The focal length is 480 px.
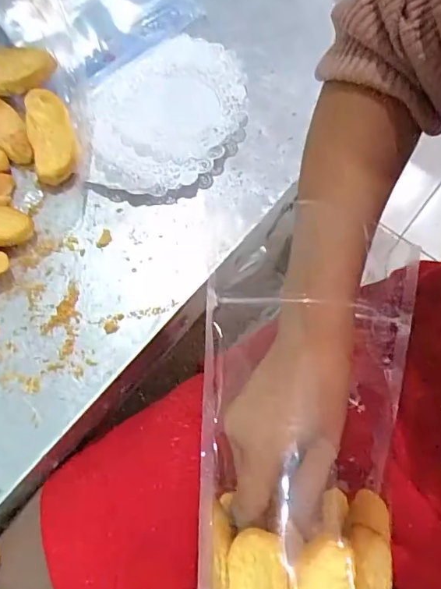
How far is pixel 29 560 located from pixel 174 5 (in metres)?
0.574

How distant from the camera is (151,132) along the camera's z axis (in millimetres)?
466

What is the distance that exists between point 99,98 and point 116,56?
0.074 metres

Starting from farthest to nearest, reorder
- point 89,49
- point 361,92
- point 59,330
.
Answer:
1. point 89,49
2. point 59,330
3. point 361,92

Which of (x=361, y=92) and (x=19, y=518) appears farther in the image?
(x=19, y=518)

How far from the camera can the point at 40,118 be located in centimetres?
46.7

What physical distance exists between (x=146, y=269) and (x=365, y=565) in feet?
0.911

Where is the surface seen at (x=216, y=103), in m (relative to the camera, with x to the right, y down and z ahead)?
(-0.004, -0.190, 0.489)

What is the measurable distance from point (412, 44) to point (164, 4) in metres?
0.376

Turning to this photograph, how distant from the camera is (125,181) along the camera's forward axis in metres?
0.452

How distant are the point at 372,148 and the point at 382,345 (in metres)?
0.142

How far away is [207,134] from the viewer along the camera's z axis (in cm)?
47.2

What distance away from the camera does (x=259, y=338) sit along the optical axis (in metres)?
0.303

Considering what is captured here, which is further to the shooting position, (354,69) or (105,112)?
(105,112)

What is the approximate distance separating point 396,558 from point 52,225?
39.4cm

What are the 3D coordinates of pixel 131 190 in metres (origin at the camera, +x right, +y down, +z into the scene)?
(-0.083, -0.096, 0.451)

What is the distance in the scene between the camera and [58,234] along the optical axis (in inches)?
17.28

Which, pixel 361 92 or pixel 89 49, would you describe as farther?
pixel 89 49

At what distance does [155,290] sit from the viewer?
16.46 inches

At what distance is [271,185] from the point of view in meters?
0.471

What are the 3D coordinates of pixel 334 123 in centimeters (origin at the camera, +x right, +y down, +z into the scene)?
(7.3, -10.9, 31.4)

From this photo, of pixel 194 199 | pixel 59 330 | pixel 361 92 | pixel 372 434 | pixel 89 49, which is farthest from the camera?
pixel 89 49

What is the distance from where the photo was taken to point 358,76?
0.306 m
